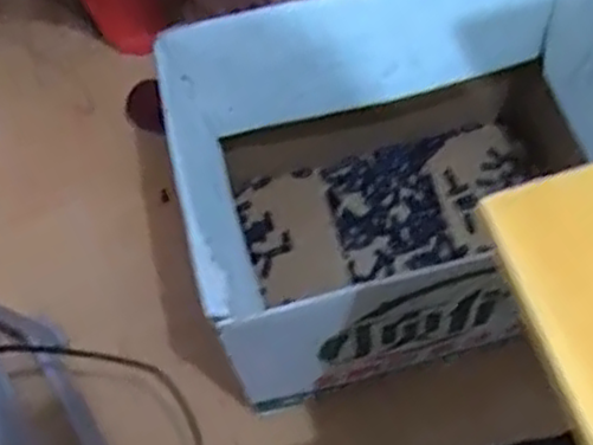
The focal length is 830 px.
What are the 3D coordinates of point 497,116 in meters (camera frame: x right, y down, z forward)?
(0.237, -0.124, 0.963)

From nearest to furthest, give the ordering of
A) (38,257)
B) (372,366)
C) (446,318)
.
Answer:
1. (446,318)
2. (372,366)
3. (38,257)

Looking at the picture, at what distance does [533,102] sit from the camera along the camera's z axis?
3.065ft

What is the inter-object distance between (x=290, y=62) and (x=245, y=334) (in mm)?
280

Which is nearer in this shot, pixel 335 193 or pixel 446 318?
pixel 446 318

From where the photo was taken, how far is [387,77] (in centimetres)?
81.9

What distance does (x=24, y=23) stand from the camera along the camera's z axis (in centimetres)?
109.7

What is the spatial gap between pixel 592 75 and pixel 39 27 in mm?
703

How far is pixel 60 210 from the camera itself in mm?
951

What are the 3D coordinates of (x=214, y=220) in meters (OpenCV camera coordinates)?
(-0.078, -0.002, 0.799)

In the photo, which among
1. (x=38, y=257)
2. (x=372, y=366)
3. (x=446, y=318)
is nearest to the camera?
(x=446, y=318)

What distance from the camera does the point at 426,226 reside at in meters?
0.93

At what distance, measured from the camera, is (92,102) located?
1031 millimetres

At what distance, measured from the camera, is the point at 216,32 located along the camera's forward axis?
2.388 ft

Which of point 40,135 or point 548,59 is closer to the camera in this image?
point 548,59

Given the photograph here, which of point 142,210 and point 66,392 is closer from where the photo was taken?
point 66,392

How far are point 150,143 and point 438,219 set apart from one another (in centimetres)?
35.3

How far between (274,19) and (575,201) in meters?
0.43

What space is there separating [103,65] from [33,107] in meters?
0.10

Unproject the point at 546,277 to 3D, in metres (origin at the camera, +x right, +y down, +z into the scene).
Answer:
(0.106, 0.023, 0.347)

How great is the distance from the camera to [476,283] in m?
0.65

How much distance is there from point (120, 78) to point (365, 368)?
505 mm

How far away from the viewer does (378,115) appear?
3.102ft
